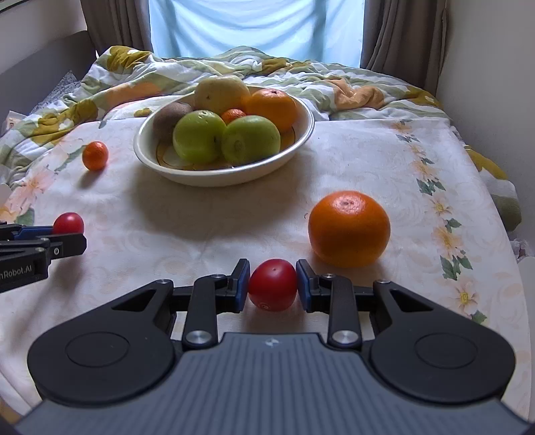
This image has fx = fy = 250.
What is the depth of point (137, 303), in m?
0.08
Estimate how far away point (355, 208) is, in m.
0.15
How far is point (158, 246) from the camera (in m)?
0.19
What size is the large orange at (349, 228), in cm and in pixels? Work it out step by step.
Actual size ≈ 5.2 cm
Opposite edges: (349, 190), (349, 267)
Apparent size = 267 − 190 = 77 px
